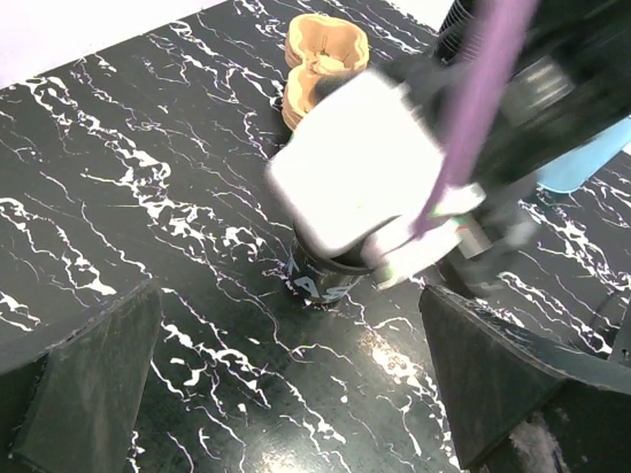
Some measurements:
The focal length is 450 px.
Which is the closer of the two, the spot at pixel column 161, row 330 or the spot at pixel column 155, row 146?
the spot at pixel column 161, row 330
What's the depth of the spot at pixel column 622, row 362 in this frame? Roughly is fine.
497 mm
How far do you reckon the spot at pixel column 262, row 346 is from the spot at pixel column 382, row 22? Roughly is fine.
616 mm
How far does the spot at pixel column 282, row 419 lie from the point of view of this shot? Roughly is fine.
376 mm
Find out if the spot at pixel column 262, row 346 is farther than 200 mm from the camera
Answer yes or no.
yes
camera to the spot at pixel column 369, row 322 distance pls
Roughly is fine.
447 mm
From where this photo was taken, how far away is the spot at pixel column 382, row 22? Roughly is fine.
772 mm
